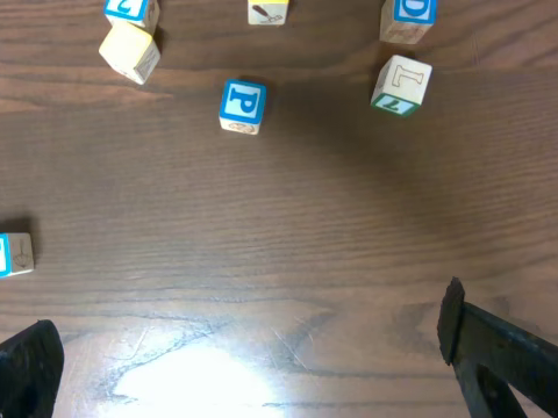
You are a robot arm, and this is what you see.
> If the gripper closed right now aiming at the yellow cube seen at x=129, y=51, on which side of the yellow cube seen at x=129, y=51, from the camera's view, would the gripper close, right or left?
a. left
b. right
b. right
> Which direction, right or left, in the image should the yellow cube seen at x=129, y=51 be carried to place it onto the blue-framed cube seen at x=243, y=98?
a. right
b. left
a. right
